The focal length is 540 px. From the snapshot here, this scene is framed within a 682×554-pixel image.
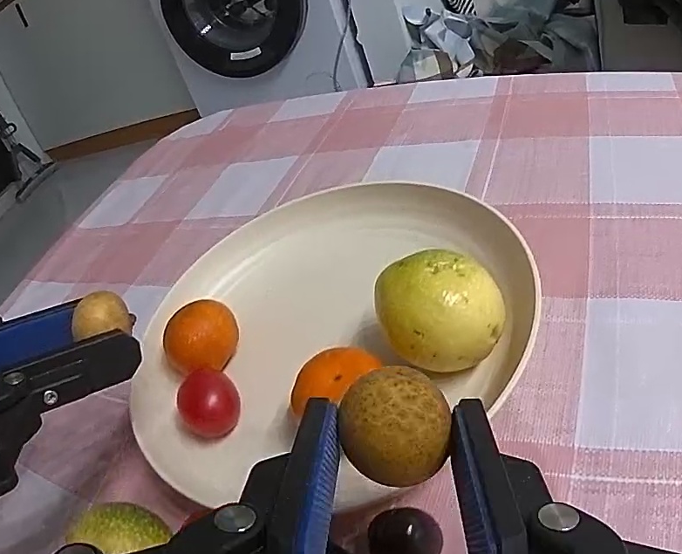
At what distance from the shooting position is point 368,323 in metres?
0.279

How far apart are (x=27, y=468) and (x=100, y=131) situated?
2.417m

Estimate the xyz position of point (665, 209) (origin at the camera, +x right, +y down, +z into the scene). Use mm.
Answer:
(191, -41, 272)

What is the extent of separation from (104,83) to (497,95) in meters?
2.186

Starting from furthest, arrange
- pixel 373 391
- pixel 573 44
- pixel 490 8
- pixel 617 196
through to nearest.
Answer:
pixel 490 8 > pixel 573 44 > pixel 617 196 > pixel 373 391

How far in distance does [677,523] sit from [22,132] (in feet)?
10.112

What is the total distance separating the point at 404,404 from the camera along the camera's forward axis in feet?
0.383

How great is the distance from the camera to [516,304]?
0.772 feet

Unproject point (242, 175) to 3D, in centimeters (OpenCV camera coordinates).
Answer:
(-9.0, -9.1, 47.1)

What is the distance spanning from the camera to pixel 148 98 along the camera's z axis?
2.108m

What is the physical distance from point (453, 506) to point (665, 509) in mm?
84

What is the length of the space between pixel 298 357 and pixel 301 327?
0.020 meters

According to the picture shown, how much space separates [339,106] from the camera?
1.708ft

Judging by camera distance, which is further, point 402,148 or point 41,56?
point 41,56

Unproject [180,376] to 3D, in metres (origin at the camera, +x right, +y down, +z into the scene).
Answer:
(-0.089, 0.054, 0.283)

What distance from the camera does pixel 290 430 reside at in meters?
0.243

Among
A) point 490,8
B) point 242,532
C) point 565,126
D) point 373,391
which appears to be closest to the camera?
point 242,532

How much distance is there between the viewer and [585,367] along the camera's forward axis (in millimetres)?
219

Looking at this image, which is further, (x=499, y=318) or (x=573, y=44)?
(x=573, y=44)

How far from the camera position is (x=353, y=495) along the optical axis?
19.0cm

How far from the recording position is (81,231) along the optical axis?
0.514m

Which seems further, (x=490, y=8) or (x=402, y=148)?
(x=490, y=8)

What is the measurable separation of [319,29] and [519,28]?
64.4 centimetres
